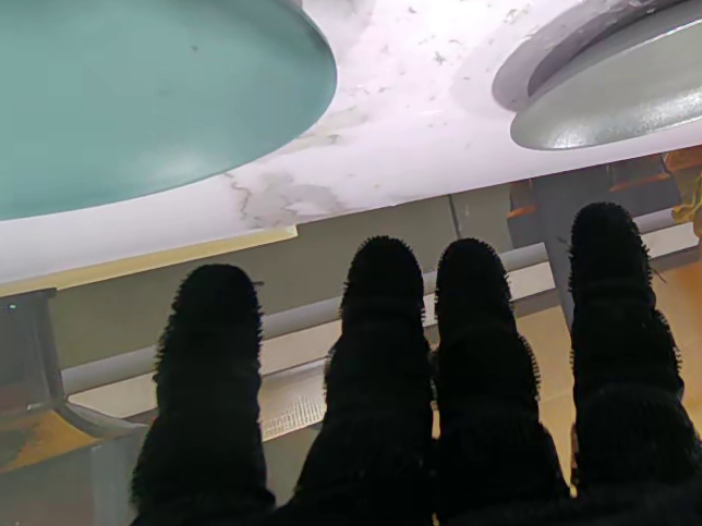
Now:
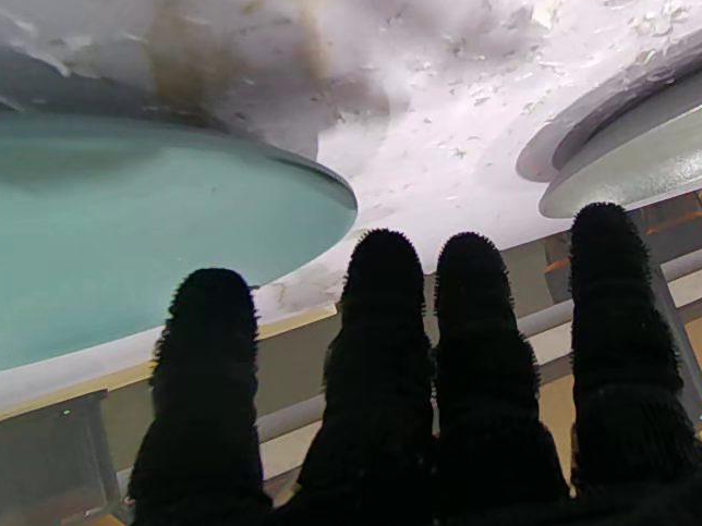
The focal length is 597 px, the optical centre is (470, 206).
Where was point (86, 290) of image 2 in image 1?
[52, 146]
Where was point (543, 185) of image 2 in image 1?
[515, 113]
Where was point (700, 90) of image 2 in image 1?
[678, 18]
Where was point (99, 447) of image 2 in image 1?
[45, 343]
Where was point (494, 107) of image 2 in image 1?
[478, 7]
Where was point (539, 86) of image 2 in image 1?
out of view
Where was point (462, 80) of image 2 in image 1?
out of view
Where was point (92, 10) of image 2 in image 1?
out of view
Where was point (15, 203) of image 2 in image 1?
out of view
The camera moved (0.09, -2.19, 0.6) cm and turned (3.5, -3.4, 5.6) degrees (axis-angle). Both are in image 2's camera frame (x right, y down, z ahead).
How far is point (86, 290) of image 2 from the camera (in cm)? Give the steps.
In image 1: (52, 146)
Lens distortion: small
Corrected for the turn = (52, 146) rotated by (-3.5, 3.4, -5.6) degrees = (102, 222)
Disparity in y = 222 − 290 = -68 px
Pixels from centre = 222 − 206 = 16 px
Depth = (focal length × move down − pixels from centre × move ahead) / disparity = (597 × (-2.19) − 16 × 0.6) / (-68) = (-1307.43 − 9.6) / (-68) = -1317.03 / (-68) = 19.4 cm
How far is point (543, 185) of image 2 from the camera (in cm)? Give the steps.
In image 1: (515, 113)
Lens distortion: small
Corrected for the turn = (515, 113) rotated by (-3.5, 3.4, -5.6) degrees = (543, 144)
Disparity in y = 144 − 185 = -41 px
Pixels from centre = 144 − 206 = -62 px
Depth = (focal length × move down − pixels from centre × move ahead) / disparity = (597 × (-2.19) − (-62) × 0.6) / (-41) = (-1307.43 − (-37.2)) / (-41) = -1270.23 / (-41) = 31.0 cm
